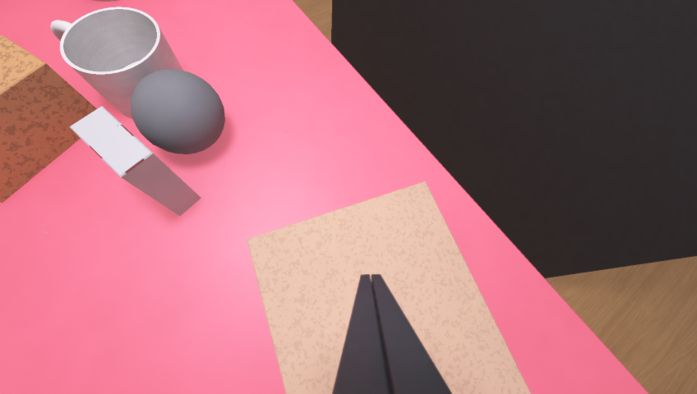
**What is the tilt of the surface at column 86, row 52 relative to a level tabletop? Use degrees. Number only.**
90

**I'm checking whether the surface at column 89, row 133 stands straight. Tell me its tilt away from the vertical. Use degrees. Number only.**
90

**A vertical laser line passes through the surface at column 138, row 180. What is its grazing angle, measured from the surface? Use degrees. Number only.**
0

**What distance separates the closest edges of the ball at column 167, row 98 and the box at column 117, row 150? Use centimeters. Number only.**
0.4

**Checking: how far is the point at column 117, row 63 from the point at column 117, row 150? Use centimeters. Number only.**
16.1

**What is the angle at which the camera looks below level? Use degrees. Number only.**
68

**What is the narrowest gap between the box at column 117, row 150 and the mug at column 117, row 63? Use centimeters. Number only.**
4.7

